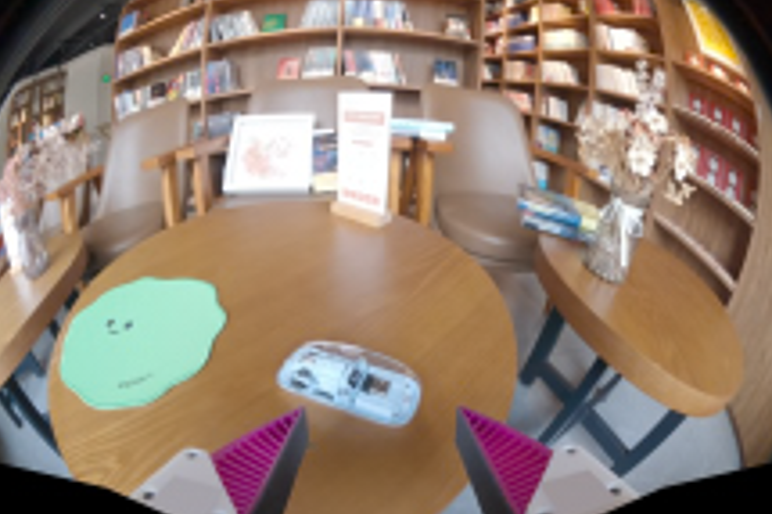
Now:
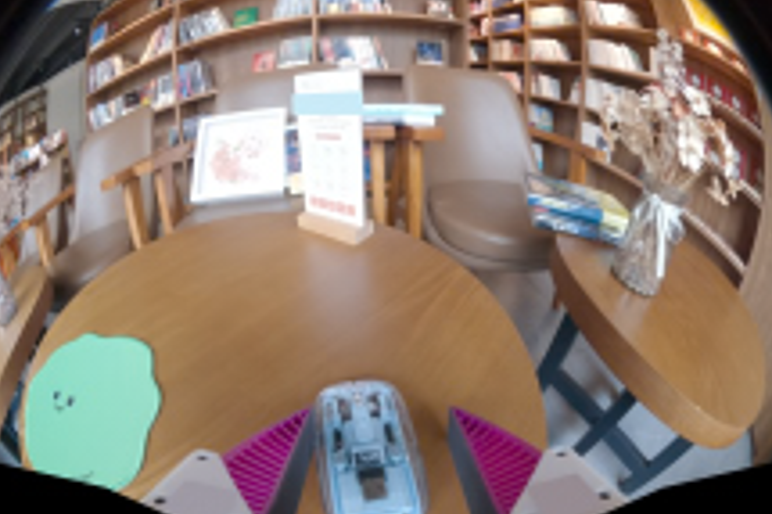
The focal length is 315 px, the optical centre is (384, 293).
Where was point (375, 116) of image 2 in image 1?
[396, 129]
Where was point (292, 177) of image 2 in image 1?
[317, 177]
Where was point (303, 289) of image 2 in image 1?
[339, 253]
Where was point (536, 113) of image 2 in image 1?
[544, 133]
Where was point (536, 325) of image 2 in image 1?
[530, 327]
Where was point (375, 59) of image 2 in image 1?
[394, 74]
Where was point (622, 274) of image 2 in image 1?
[592, 265]
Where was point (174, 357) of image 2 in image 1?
[236, 291]
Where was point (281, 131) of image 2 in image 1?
[310, 135]
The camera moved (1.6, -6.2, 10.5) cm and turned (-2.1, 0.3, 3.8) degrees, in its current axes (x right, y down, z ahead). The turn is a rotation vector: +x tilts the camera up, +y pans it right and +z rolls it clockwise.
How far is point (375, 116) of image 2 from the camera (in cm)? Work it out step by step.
Match in image 1: (396, 129)
Lens distortion: too large to triangulate
Depth by eye ~ 63.8 cm
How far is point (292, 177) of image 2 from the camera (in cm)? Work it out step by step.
Match in image 1: (317, 177)
Lens distortion: too large to triangulate
Depth by eye ~ 83.8 cm
